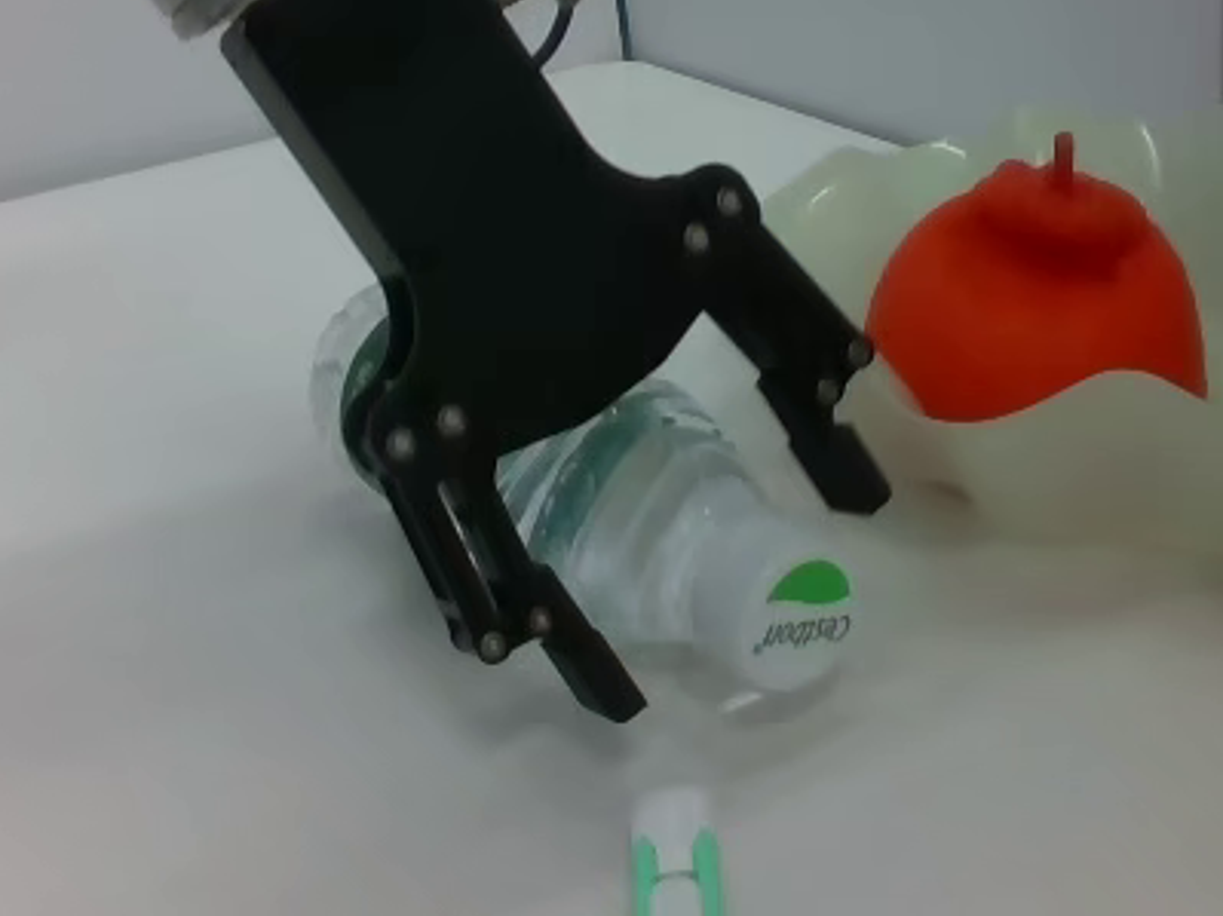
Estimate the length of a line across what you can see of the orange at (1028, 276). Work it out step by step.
True size ≈ 7.6 cm
Edges: (873, 295), (1181, 259)
Apparent size = sqrt((1181 - 873)^2 + (295 - 259)^2) = 310 px
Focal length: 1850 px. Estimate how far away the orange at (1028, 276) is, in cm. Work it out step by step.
Distance = focal length * true size / apparent size = 1850 * 7.6 / 310 = 45.4 cm
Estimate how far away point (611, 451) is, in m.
0.379
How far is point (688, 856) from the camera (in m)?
0.323
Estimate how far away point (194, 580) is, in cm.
46.0
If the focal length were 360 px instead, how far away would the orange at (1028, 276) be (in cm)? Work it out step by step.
Distance = focal length * true size / apparent size = 360 * 7.6 / 310 = 8.8 cm
